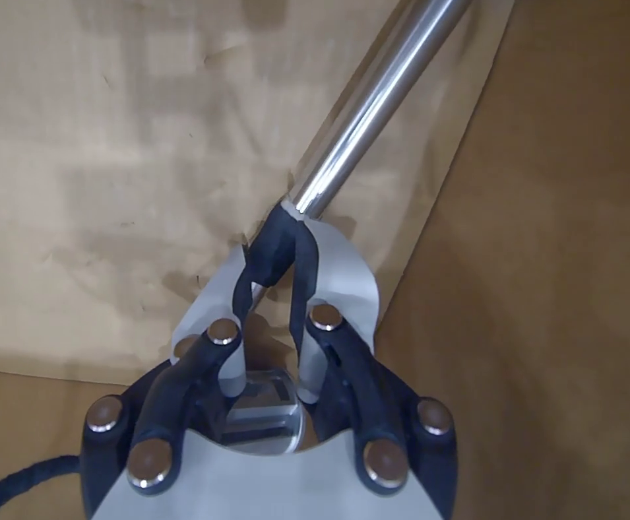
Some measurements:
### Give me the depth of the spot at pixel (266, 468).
It's roughly 6.4 cm from the lens.

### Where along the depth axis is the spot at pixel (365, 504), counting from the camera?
Looks like 6.2 cm.

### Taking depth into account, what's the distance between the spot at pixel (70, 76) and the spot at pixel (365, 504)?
Best guess: 17.8 cm.

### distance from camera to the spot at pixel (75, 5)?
10.7 cm.

